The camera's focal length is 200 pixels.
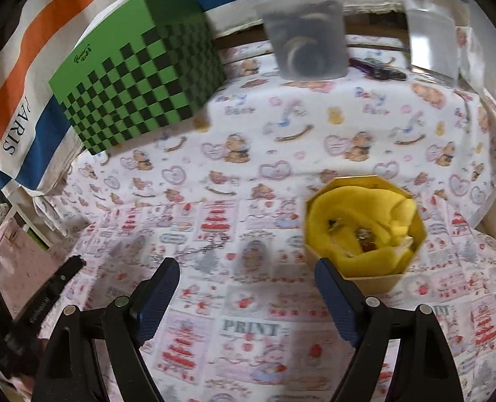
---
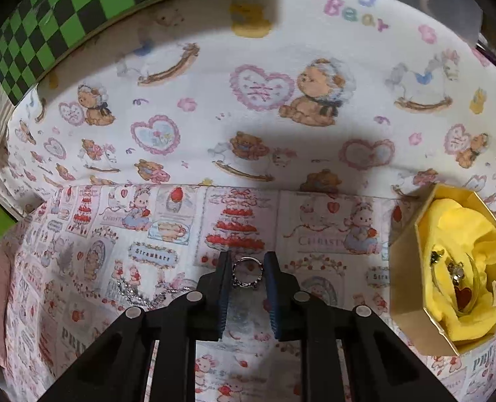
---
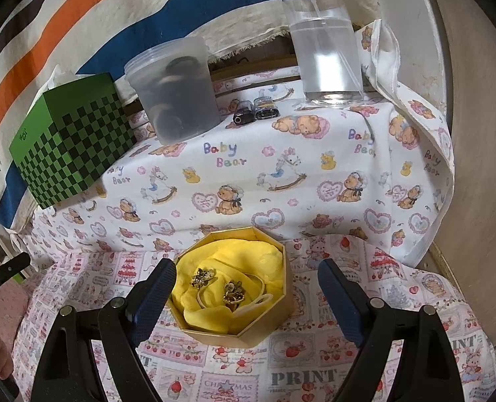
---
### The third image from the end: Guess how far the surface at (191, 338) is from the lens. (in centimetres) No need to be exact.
The distance between the lens and the surface at (191, 338) is 16 centimetres.

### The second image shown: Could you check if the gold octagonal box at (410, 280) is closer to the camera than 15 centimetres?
yes

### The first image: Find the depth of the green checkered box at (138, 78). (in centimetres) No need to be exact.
Measured from the camera, the green checkered box at (138, 78) is 14 centimetres away.

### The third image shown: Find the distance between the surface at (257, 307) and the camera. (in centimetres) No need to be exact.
From the lens, the surface at (257, 307) is about 15 centimetres away.

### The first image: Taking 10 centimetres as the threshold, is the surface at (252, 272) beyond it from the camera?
yes

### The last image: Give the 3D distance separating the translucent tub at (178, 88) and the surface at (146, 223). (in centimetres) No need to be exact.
Taking depth into account, the translucent tub at (178, 88) and the surface at (146, 223) are 17 centimetres apart.

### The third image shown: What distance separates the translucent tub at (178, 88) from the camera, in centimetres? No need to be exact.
Seen from the camera, the translucent tub at (178, 88) lies at a depth of 17 centimetres.

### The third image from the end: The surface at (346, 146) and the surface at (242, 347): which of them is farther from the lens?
Between the surface at (346, 146) and the surface at (242, 347), the one lying at greater depth is the surface at (346, 146).

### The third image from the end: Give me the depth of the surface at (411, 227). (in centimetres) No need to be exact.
Seen from the camera, the surface at (411, 227) lies at a depth of 15 centimetres.

